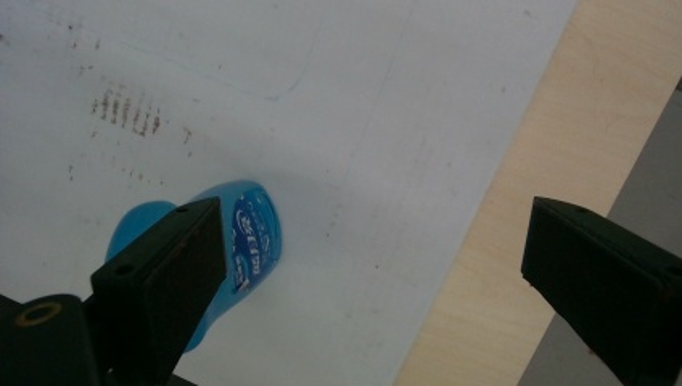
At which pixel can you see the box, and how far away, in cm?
The camera can't see the box from here.
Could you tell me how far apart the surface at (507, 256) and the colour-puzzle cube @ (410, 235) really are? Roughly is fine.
I can't answer that: there isn't a colour-puzzle cube in the photo.
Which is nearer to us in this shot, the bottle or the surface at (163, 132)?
the bottle
